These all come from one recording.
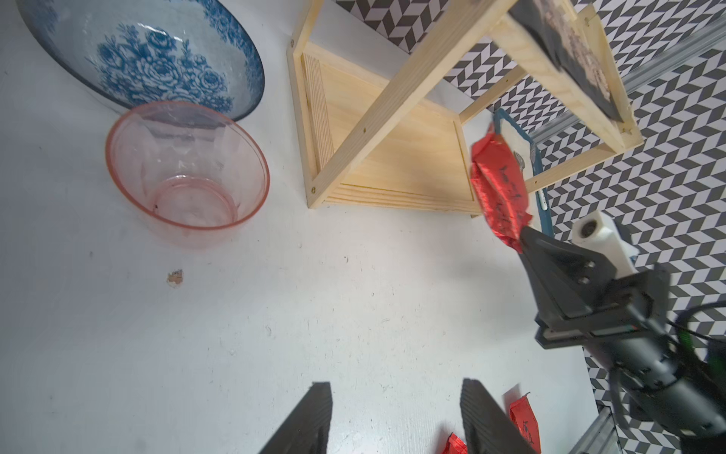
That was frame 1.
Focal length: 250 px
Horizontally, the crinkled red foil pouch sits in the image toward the right.
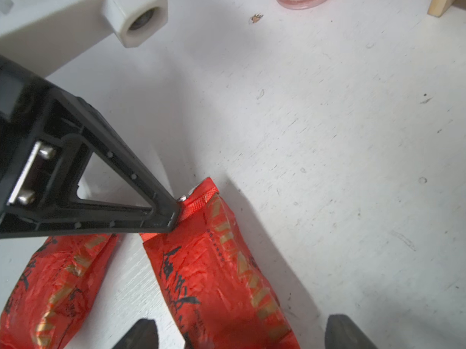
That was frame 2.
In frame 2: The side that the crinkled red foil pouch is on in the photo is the left.
